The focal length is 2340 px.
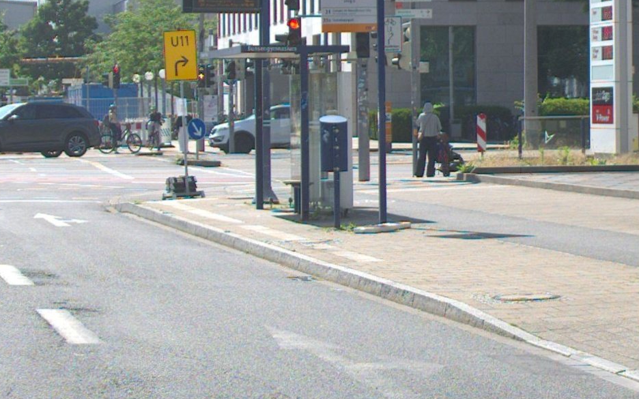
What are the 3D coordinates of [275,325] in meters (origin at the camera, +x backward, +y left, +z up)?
(-17.70, 0.33, -0.95)

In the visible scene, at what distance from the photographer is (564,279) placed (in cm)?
2062

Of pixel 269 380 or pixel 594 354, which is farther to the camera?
pixel 594 354

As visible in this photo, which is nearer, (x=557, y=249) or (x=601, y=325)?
(x=601, y=325)

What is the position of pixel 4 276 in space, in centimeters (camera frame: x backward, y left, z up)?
(-2308, 310, -75)

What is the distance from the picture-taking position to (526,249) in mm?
24502

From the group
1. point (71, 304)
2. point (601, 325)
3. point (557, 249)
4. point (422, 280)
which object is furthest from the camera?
point (557, 249)

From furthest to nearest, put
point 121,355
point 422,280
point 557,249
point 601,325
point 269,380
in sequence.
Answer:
point 557,249, point 422,280, point 601,325, point 121,355, point 269,380

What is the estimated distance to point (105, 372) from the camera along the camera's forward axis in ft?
46.9

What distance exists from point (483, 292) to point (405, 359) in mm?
4478

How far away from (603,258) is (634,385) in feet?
30.1

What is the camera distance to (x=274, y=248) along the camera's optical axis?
27.3 m

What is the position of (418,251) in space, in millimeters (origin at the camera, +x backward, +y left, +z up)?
(-25034, -1056, -552)

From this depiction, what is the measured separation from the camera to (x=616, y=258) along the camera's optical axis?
23.0 meters

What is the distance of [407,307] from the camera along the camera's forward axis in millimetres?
19578

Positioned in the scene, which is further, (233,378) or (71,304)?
(71,304)

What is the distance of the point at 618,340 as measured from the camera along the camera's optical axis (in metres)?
16.2

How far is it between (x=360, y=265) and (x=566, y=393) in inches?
381

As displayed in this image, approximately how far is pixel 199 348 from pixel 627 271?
636 cm

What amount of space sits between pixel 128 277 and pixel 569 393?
10.3 m

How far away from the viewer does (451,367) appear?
14.7 m

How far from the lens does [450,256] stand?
24.1 m

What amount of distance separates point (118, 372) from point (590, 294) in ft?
19.7
